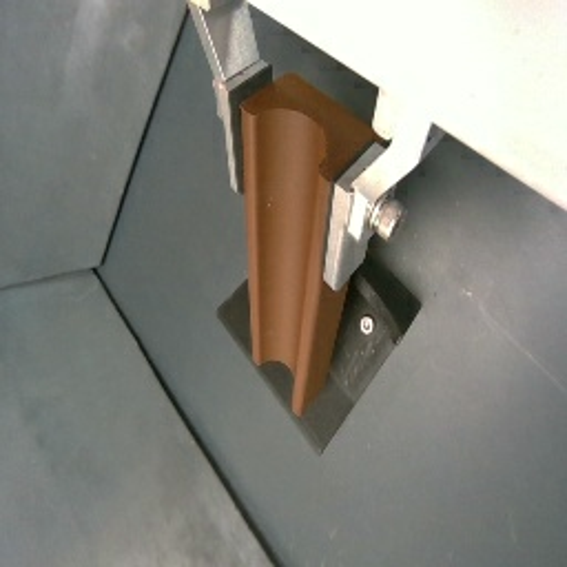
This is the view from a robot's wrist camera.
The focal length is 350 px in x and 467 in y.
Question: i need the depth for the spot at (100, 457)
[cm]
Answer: about 35.0 cm

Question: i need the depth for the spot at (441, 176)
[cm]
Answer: about 23.2 cm

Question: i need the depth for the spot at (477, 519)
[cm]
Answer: about 23.9 cm

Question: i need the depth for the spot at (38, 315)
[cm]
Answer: about 40.3 cm

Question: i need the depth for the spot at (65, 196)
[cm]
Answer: about 37.6 cm

